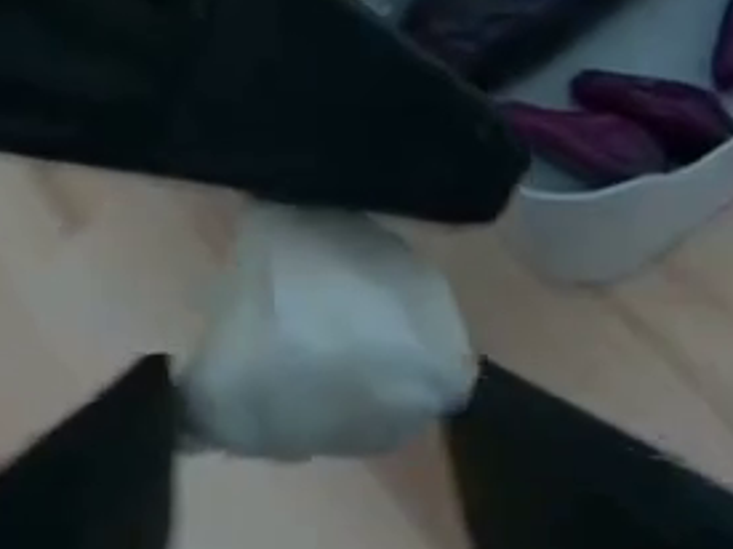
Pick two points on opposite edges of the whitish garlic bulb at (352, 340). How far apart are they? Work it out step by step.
Actual size ≈ 3.1 cm
Edge pixels: (206, 323), (476, 356)
Size in the image = sqrt((476 - 206)^2 + (356 - 323)^2) = 272 px
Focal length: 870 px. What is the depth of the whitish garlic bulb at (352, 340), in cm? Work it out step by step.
Distance from the camera = focal length * actual size / size in the image = 870 * 3.1 / 272 = 9.9 cm
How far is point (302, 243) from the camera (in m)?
0.099
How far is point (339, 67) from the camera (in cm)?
9.1
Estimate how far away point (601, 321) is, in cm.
26.8
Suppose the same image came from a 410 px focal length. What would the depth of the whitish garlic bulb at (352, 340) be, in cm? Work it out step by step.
Distance from the camera = focal length * actual size / size in the image = 410 * 3.1 / 272 = 4.7 cm
